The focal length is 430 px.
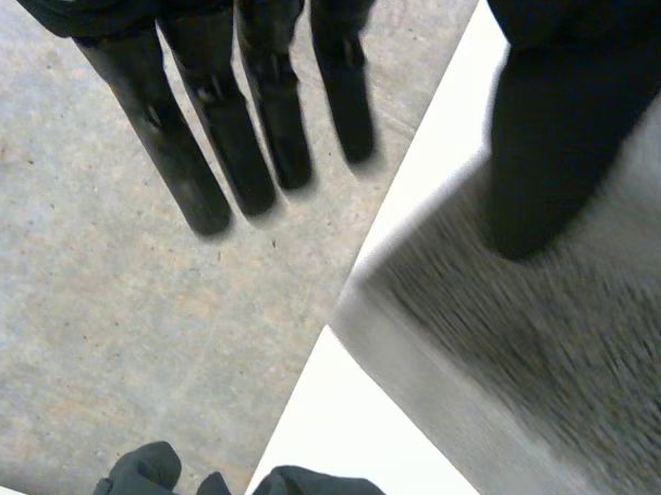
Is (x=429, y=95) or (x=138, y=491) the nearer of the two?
(x=138, y=491)

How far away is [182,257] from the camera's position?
1.623ft

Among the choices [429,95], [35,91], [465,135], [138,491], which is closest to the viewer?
[138,491]

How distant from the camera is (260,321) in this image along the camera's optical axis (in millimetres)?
514

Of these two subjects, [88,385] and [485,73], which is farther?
[88,385]

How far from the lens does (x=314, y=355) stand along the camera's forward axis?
503 mm

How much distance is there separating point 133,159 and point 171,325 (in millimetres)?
194

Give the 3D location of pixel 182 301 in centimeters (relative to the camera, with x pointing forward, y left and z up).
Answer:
(49.5, 17.2, -6.3)

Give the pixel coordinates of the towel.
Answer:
[551, 358]

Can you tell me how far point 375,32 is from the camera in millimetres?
540

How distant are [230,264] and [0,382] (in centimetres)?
27.2

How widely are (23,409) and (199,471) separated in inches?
8.04

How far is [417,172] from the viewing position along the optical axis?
0.458 meters

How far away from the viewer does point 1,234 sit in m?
0.456

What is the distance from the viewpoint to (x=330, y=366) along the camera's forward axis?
42.3cm

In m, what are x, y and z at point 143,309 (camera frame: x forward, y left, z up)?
(0.487, 0.213, -0.071)

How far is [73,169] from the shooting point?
47.0cm

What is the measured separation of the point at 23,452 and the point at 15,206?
0.268m
